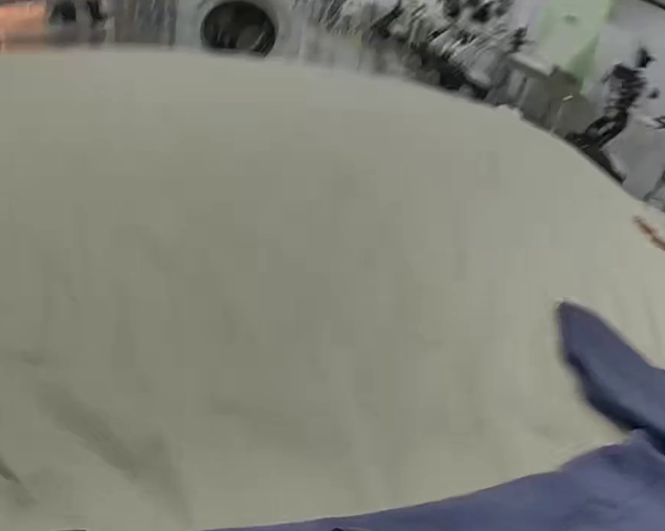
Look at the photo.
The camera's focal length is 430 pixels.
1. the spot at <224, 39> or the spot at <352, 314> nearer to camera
spot at <352, 314>
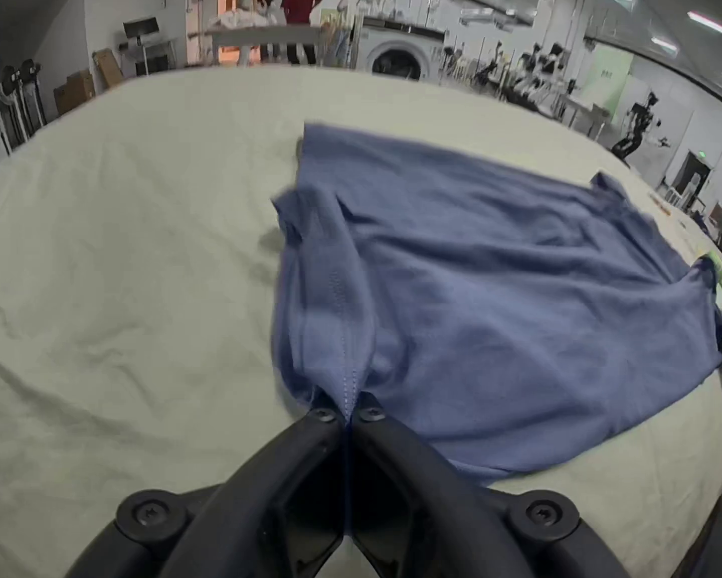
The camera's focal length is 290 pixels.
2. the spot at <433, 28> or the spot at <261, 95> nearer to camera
spot at <261, 95>
